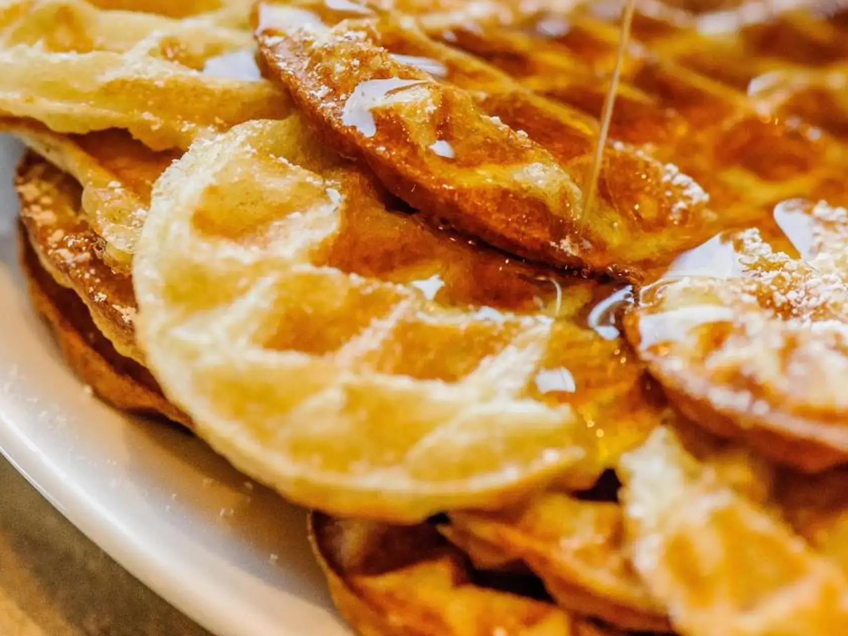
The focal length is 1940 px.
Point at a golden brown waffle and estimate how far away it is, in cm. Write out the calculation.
Location: (369, 336)
Opposite edges: (146, 232), (614, 454)
Size in pixels = sqrt((614 - 146)^2 + (454 - 232)^2) = 518 px
True size ≈ 5.5 cm
Distance = focal length * true size / size in pixels = 1940 * 5.5 / 518 = 20.6 cm
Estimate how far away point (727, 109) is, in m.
0.248
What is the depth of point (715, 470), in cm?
20.1
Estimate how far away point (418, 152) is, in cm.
21.9
